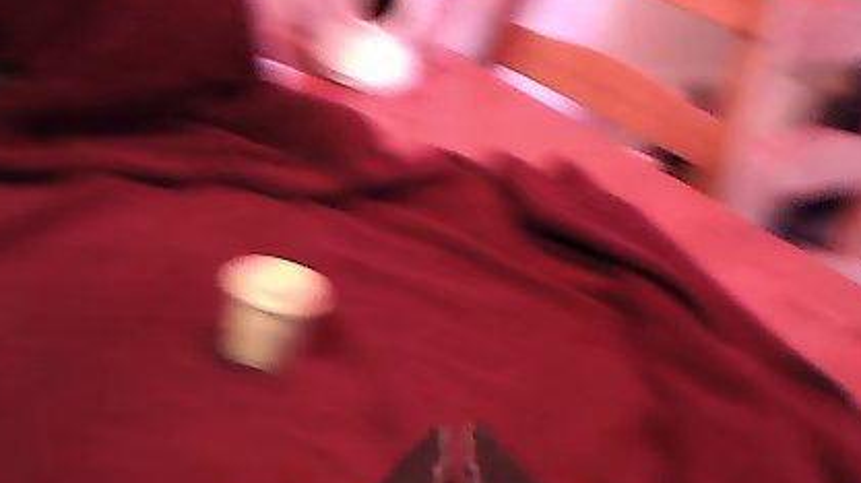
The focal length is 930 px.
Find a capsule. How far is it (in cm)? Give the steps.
Location: (271, 310)
Opposite edges: (274, 256), (274, 372)
Size in pixels = 372 − 256 = 116 px
Physical size ≈ 5.1 cm
Depth = focal length × physical size / size in pixels = 930 × 5.1 / 116 = 40.9 cm
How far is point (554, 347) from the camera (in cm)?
48.7
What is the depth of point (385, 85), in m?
0.77
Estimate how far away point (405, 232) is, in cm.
54.8
